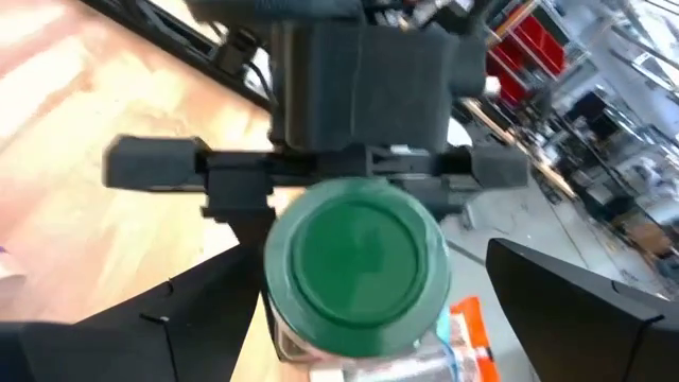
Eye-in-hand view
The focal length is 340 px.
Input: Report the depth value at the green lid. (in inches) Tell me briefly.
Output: Looks like 3.2 inches.
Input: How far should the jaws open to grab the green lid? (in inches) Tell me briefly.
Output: My estimate is 1.7 inches.
